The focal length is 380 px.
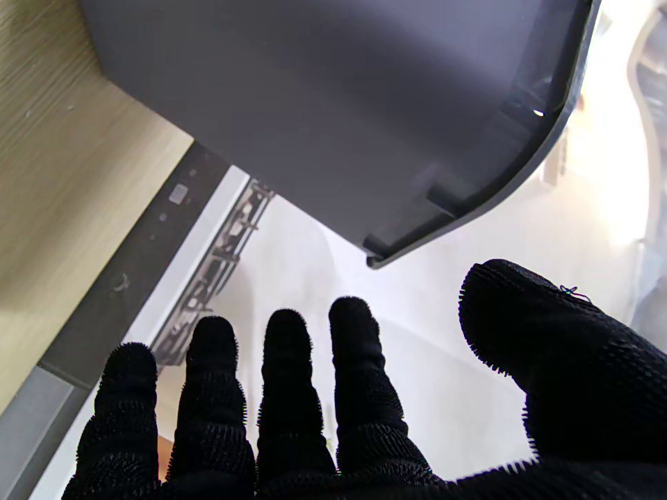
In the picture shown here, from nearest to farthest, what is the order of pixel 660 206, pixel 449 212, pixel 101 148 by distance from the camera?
pixel 449 212 → pixel 101 148 → pixel 660 206

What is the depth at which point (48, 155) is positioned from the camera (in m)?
0.25

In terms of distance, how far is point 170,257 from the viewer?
490mm

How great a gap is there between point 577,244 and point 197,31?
2.060 ft

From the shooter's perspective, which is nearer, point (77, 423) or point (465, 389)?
point (77, 423)

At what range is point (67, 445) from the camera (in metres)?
0.40

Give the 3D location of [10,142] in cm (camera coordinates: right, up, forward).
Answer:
(-19.6, 6.5, 21.6)

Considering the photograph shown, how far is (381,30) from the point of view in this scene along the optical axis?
15.1 centimetres

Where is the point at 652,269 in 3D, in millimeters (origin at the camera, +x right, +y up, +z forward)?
(503, -30, 631)

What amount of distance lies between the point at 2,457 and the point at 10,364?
120 millimetres

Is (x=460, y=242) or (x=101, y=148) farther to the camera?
(x=460, y=242)

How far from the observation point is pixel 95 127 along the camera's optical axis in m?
0.29

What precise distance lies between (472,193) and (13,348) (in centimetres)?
42.9

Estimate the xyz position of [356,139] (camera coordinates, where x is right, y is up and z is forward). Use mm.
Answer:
(11, 57, 198)

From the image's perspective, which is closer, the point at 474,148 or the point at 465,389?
the point at 474,148

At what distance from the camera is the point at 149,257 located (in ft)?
1.58

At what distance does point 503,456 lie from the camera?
0.50 meters

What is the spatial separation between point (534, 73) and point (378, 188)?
0.09 metres

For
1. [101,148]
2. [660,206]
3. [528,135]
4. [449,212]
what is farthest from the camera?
[660,206]

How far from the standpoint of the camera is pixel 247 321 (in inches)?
19.17

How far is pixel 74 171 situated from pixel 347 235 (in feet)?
0.74

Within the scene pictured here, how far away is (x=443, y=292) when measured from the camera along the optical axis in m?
0.56

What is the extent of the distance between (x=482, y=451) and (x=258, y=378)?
30.2cm
